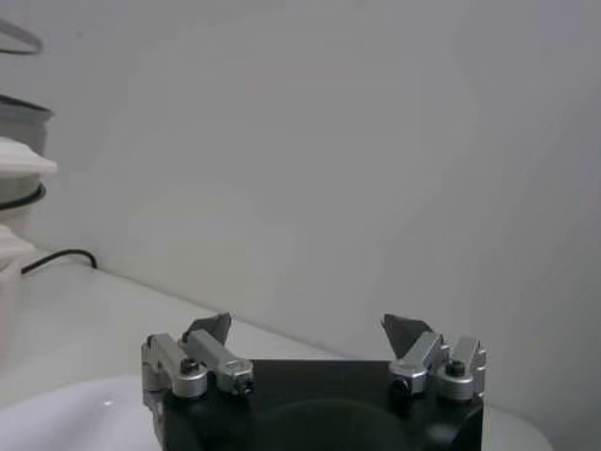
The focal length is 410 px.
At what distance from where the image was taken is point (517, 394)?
0.50 meters

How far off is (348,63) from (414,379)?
43.4 centimetres

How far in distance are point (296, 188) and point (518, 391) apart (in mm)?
371

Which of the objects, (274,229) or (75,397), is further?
(274,229)

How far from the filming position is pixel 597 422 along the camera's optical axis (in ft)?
1.58

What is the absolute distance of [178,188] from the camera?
571 mm

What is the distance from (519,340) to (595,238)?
143mm

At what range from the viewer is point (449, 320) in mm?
505

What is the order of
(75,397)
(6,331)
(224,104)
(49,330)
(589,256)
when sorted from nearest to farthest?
(75,397), (6,331), (49,330), (589,256), (224,104)

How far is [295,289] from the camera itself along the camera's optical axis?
1.794ft

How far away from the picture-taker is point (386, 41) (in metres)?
0.48

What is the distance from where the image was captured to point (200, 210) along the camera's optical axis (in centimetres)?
56.6

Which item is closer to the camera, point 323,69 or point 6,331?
point 6,331

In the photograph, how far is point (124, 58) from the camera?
572 mm

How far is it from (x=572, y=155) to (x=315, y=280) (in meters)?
0.33

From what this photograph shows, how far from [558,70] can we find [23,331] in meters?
0.63

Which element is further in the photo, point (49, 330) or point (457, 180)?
point (457, 180)

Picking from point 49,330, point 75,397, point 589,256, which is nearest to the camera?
point 75,397

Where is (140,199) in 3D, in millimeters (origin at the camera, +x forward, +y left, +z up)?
(587, 235, 39)

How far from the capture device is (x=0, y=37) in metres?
0.61

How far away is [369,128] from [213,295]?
31.2 centimetres

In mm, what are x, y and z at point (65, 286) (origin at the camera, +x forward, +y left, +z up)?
(525, 311, -80)

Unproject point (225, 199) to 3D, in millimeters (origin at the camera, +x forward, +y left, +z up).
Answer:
(556, 103, 36)
